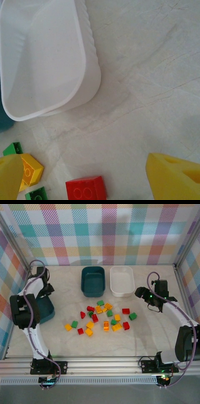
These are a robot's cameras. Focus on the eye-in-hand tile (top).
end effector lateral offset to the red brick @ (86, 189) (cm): 0.5 right
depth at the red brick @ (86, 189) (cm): 20.7
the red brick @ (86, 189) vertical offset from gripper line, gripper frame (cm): 12.1 down
